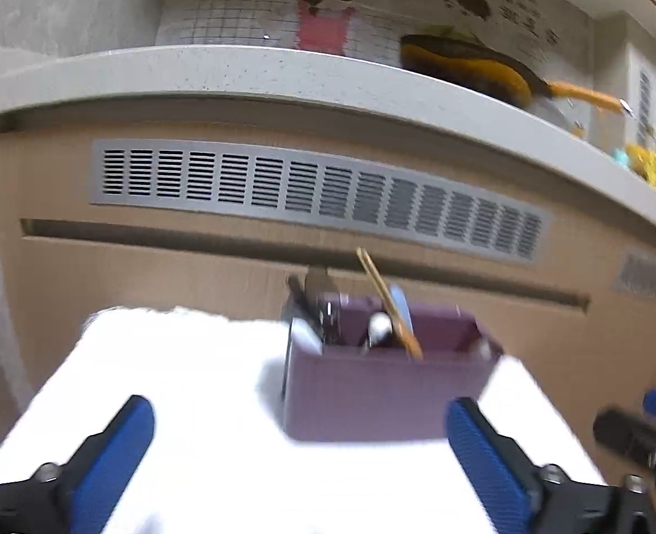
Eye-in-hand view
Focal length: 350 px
1. Estimate how far from the lens the spot at column 167, row 364 is. (in m)
around 0.332 m
2. Report the depth value at the spot at column 485, row 135. (in m)
around 0.343 m
3. Let me know the depth of the spot at column 58, row 446. (in m)
around 0.195 m
4. In this image, which is closer: the spot at column 98, row 301 or the spot at column 291, row 516?
the spot at column 291, row 516
5. What is the depth value of the spot at column 392, row 376, in m?
around 0.254 m
6. Could you tell me how far apart the spot at column 392, row 376 and the spot at column 58, row 446 really are, in m?
around 0.284 m
7. Work out how far the spot at column 485, row 135 is from the spot at column 98, row 301. (in m)
around 0.531 m
8. Give me the depth of the spot at column 44, row 452. (in m)
around 0.183 m
